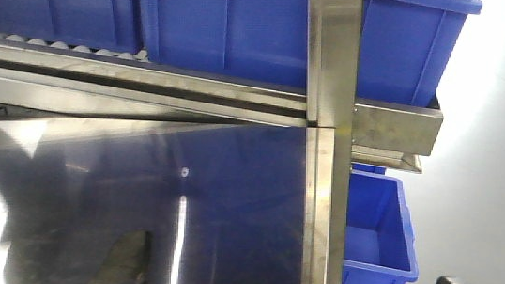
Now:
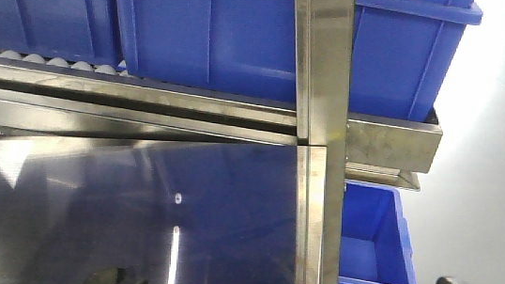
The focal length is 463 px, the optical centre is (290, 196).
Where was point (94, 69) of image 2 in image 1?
[116, 56]
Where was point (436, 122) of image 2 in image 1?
[437, 107]
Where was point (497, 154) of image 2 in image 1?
[498, 150]
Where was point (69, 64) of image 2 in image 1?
[93, 51]
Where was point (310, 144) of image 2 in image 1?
[319, 126]
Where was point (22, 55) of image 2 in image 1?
[48, 43]
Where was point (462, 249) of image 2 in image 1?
[463, 241]
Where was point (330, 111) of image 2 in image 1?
[338, 95]
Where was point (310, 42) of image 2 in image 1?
[320, 29]
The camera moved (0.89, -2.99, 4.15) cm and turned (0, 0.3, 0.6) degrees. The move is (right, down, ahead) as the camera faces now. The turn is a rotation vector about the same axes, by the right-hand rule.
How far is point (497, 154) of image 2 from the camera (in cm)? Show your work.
Match in image 1: (498, 150)
Lens distortion: small
Corrected for the turn = (498, 150) rotated by (0, -0.3, -0.6) degrees = (495, 148)
Shift in y = 148 - 154 = -6 px, too small to triangulate
Depth ≈ 194.4 cm
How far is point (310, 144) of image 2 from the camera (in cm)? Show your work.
Match in image 1: (319, 126)
Lens distortion: small
Corrected for the turn = (319, 126) rotated by (0, -0.3, -0.6) degrees = (316, 126)
Shift in y = 126 - 144 = -18 px
Pixels from centre = 126 - 196 = -70 px
Depth = (focal length * move down - pixels from centre * move ahead) / shift = (463 * (-2.99) - (-70) * 4.15) / (-18) = (-1384.37 - (-290.5)) / (-18) = -1093.87 / (-18) = 60.8 cm
